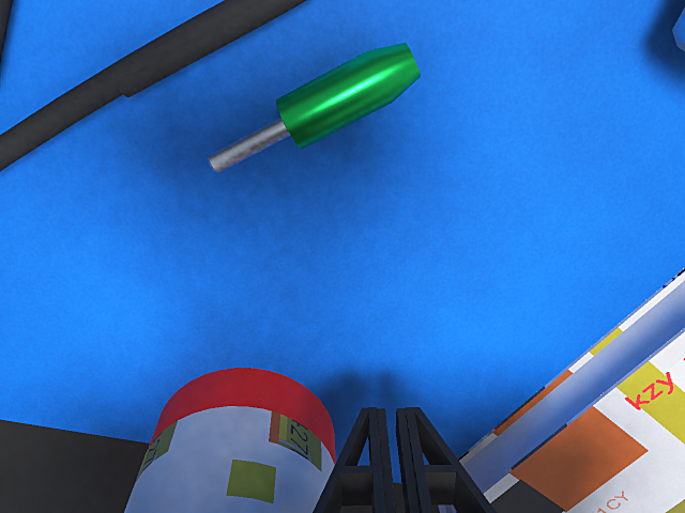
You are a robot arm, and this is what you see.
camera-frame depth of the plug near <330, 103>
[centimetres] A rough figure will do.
11
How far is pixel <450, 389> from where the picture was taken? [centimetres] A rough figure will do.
15
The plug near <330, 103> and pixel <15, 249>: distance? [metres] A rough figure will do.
0.08
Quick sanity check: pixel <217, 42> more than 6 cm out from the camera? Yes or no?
Yes.
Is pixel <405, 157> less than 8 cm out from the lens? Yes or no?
No.
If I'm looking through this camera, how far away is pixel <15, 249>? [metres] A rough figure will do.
0.13
